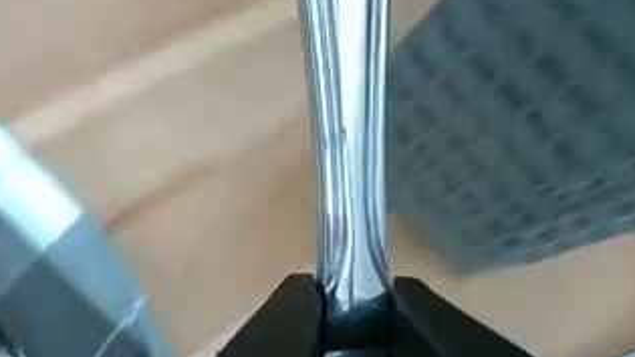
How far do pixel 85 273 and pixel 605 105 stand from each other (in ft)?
0.487

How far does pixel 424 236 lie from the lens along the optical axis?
0.241 metres

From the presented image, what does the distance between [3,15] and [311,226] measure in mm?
128

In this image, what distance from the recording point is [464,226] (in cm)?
22.0

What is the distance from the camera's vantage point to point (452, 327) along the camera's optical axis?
0.085 m

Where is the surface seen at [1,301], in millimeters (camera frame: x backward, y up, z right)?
(-182, -36, -92)

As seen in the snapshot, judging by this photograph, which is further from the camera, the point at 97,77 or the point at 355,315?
the point at 97,77

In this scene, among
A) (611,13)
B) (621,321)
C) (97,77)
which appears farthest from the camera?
(621,321)

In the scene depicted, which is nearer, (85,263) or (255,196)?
(85,263)

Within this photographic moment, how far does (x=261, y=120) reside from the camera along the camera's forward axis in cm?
24.1

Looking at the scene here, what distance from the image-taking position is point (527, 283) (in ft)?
0.868

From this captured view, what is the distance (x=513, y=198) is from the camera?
19.6 centimetres

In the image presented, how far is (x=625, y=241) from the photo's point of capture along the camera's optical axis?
0.967 feet

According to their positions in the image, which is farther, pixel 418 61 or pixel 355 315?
pixel 418 61

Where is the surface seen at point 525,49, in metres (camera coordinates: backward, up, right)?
(-0.159, 0.030, 0.049)

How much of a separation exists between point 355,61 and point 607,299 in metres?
0.225

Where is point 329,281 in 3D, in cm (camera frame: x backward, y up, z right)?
(-9.7, -1.5, 0.2)

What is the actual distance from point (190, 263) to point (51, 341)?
50 mm

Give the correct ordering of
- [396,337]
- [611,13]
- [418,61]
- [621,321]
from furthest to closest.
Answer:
[621,321] > [418,61] > [611,13] > [396,337]

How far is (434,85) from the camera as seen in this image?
0.184 meters

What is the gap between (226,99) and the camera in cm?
23.8

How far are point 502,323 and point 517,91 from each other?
11.7 centimetres

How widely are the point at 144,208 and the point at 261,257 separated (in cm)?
4.3
